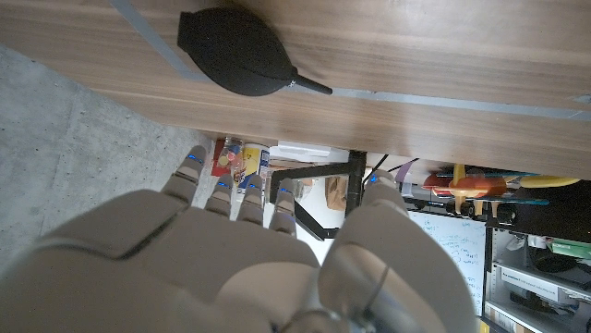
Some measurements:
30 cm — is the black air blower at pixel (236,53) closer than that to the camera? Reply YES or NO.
YES
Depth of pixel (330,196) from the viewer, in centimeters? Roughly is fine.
I'd say 177 cm.
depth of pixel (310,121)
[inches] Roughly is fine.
The depth is 14 in.
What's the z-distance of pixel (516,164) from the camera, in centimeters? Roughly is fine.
Close to 42 cm.
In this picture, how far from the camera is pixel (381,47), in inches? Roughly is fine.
Depth: 7 in.
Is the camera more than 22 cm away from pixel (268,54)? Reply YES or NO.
NO
